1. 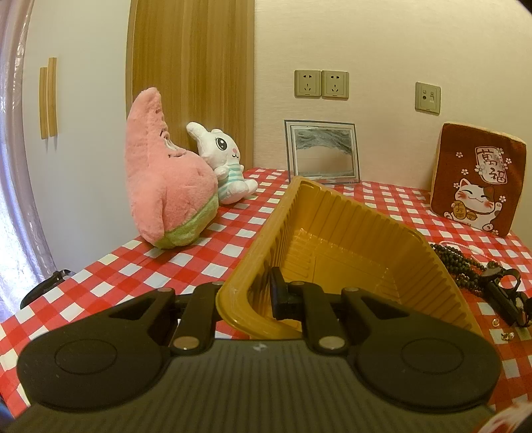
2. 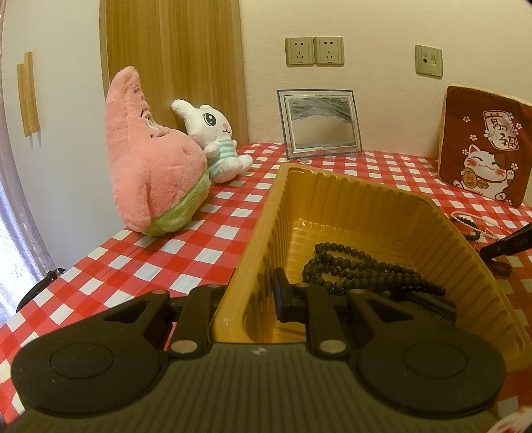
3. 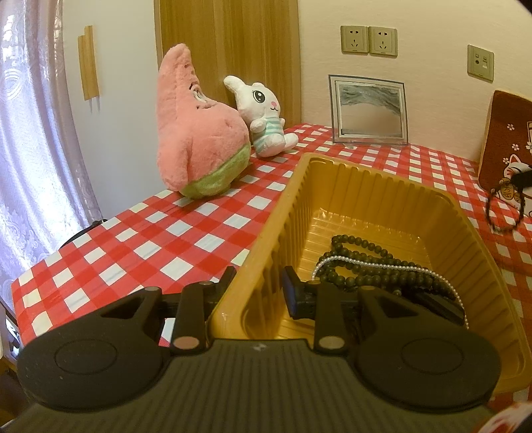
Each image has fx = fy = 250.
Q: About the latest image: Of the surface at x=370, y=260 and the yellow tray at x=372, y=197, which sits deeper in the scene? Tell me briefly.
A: the yellow tray at x=372, y=197
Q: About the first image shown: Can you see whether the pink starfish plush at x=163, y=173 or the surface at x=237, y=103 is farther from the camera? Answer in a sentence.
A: I'd go with the surface at x=237, y=103.
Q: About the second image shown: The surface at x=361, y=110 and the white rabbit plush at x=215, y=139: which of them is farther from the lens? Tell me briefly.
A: The surface at x=361, y=110.
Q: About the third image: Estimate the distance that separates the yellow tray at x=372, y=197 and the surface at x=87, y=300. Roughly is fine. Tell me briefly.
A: approx 35cm
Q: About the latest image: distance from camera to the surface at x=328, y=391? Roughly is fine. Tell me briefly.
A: Approximately 4cm.
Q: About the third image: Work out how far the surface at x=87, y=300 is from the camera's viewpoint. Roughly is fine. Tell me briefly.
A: About 21cm from the camera.
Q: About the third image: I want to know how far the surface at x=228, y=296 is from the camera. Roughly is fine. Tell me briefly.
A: 10cm from the camera.
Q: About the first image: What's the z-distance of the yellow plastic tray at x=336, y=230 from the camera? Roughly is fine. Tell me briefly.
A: Roughly 34cm.
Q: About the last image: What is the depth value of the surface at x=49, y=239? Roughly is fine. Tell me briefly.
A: Somewhere near 88cm.
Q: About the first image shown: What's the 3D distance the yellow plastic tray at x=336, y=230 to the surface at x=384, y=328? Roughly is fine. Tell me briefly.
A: ~28cm
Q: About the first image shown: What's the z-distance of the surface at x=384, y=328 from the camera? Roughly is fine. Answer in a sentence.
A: The depth is 6cm.
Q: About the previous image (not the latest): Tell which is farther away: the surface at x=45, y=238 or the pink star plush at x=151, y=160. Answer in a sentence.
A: The surface at x=45, y=238 is further.
